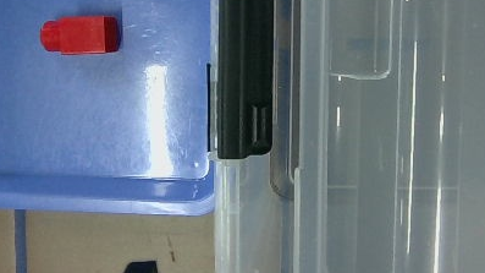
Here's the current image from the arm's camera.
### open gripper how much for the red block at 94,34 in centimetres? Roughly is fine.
3 centimeters

